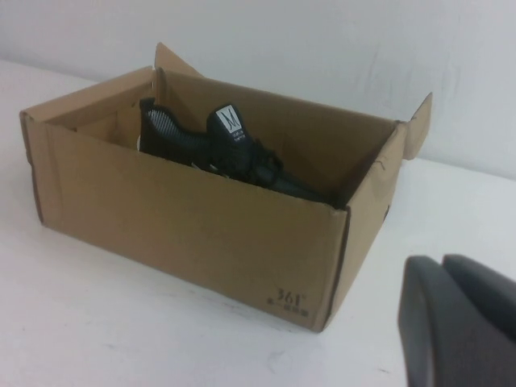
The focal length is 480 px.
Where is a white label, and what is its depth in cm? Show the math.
Location: (226, 114)
Edges: (223, 108), (235, 130)
Span in the image = sqrt((235 - 223)^2 + (130 - 108)^2) = 25 px
Real span ≈ 2.7 cm
Depth = focal length * real span / span in the image = 480 * 2.7 / 25 = 51.8 cm
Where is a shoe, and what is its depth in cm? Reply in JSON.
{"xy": [224, 151], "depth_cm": 50.4}
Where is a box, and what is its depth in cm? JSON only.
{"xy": [284, 254], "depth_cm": 37.5}
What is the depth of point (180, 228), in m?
0.41
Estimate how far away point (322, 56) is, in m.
0.73
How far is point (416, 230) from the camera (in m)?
0.55
